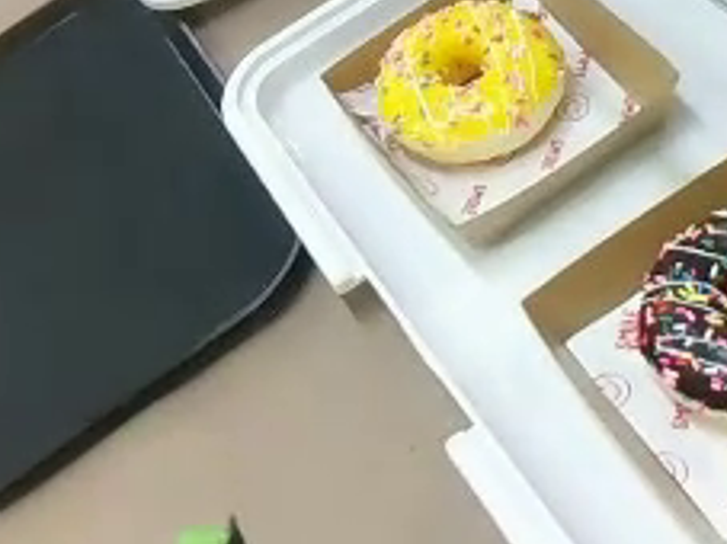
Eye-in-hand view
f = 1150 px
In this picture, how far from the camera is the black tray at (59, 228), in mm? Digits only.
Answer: 622
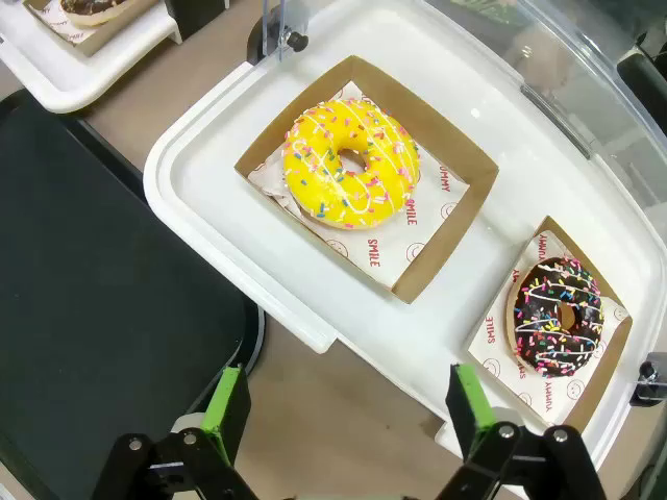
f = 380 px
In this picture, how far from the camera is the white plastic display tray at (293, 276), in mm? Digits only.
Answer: 249
